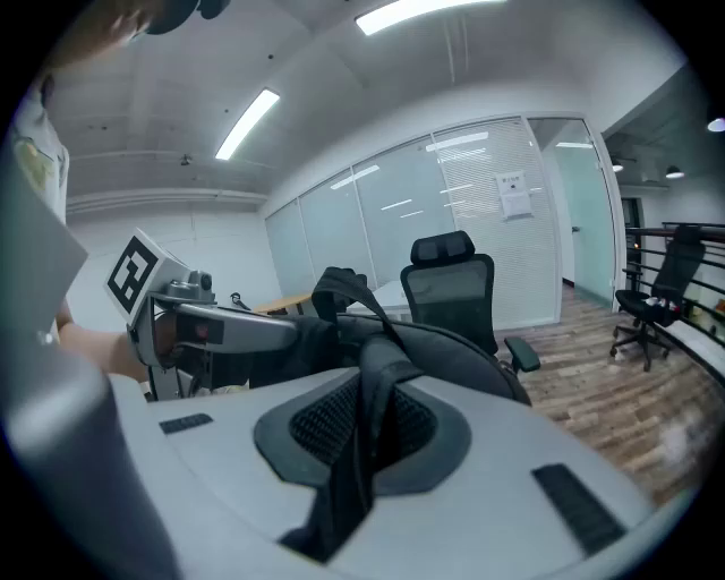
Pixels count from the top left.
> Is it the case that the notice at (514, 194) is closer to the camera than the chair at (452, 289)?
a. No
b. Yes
a.
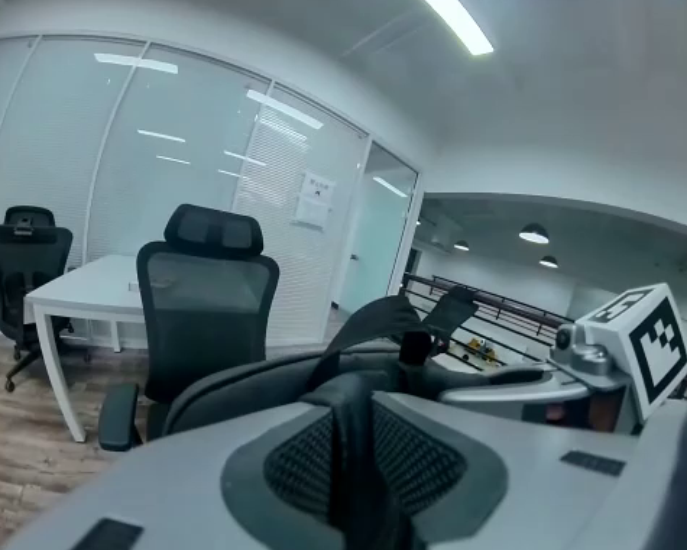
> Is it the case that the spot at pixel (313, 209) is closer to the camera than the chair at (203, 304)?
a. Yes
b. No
b.
